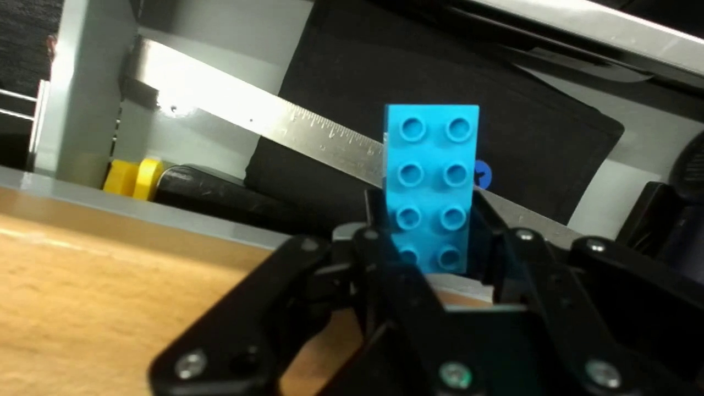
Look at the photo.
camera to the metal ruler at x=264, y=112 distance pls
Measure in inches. 9.6
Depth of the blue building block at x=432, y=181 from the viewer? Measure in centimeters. 15.2
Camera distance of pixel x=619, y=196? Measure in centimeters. 30.4
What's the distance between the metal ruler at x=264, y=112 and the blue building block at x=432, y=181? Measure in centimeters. 13.2
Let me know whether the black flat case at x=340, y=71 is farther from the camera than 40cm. No
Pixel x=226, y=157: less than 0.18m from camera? No
